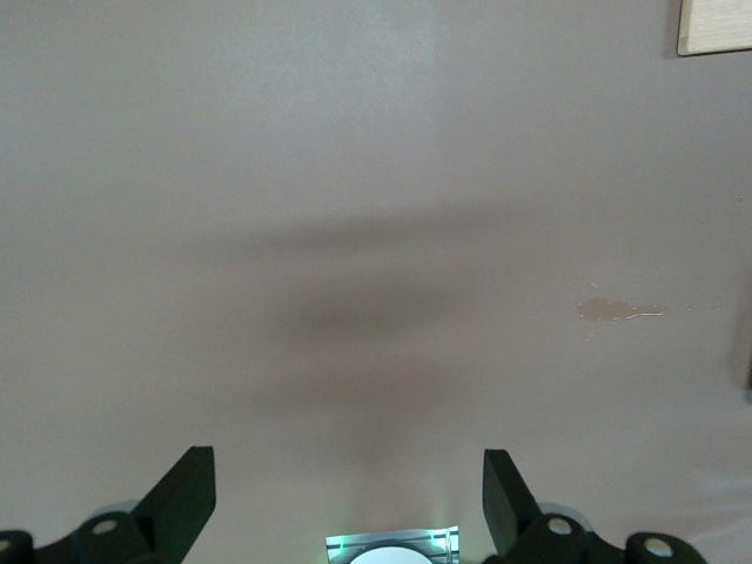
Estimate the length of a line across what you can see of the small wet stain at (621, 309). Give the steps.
Actual size ≈ 11.1 cm
Opposite edges: (578, 309), (665, 309)
Size in pixels = 665 - 578 = 87 px
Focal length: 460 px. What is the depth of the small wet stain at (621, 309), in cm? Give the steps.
Depth = focal length · actual size / size in pixels = 460 · 11.1 / 87 = 58.7 cm
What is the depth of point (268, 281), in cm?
52.6
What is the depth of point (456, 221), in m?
0.513
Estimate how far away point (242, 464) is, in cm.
60.8
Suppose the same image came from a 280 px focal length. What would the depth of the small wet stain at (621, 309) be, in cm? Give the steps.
Depth = focal length · actual size / size in pixels = 280 · 11.1 / 87 = 35.7 cm
